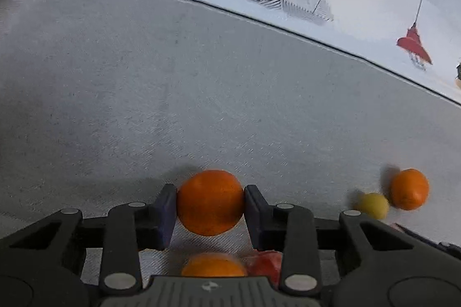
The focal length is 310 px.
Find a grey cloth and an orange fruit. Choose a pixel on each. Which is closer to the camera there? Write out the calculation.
Grey cloth: pixel (107, 92), depth ~ 20.3 cm
Orange fruit: pixel (211, 198), depth ~ 13.9 cm
Depths: 13.9 < 20.3
Closer to the camera: orange fruit
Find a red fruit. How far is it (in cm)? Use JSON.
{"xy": [266, 264], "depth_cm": 16.5}
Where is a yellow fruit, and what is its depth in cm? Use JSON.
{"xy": [374, 204], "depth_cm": 21.7}
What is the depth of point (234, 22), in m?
0.272
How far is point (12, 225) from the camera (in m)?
0.146
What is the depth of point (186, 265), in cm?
14.8
